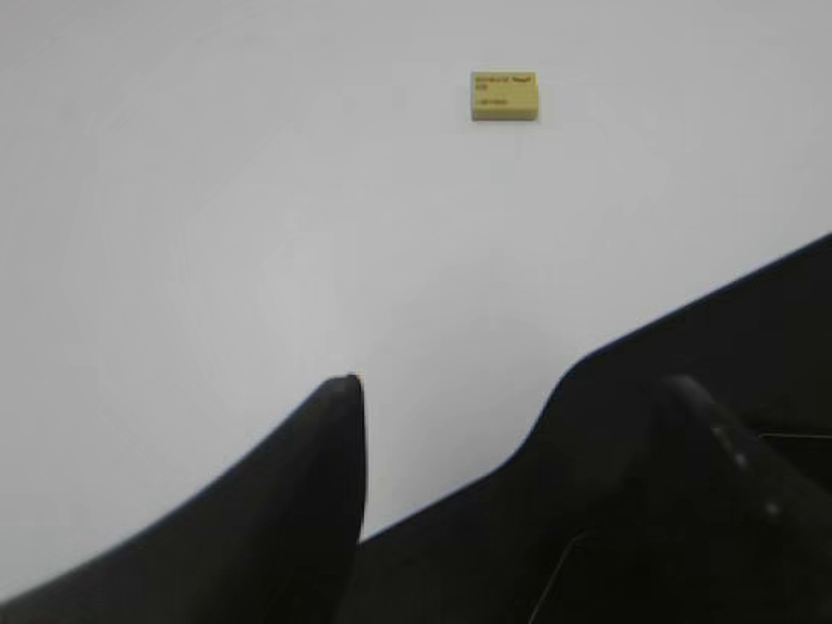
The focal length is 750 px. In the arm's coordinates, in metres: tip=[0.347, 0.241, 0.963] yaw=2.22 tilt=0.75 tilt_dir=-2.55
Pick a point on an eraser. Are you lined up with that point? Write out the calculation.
Eraser: at (505, 95)
Going straight down, the gripper lands at: (469, 487)
Offset right in the picture ≈ 0.014 m
Offset up in the picture ≈ 0.175 m
Picture right, in the arm's axes = (cos(yaw), sin(yaw)) = (cos(2.22), sin(2.22)) = (-0.605, 0.797)
Picture up, in the arm's axes = (-sin(yaw), cos(yaw)) = (-0.797, -0.605)
Move = offset right · picture right + offset up · picture up = 0.014 · (-0.605, 0.797) + 0.175 · (-0.797, -0.605) = (-0.148, -0.095) m
New position = tip + move = (0.347, 0.241) + (-0.148, -0.095) = (0.199, 0.146) m
Distance to move = √((-0.148)² + (-0.095)²) = 0.176 m
Lined up (within 0.02 m)? 0.176 ≥ 0.02, so no
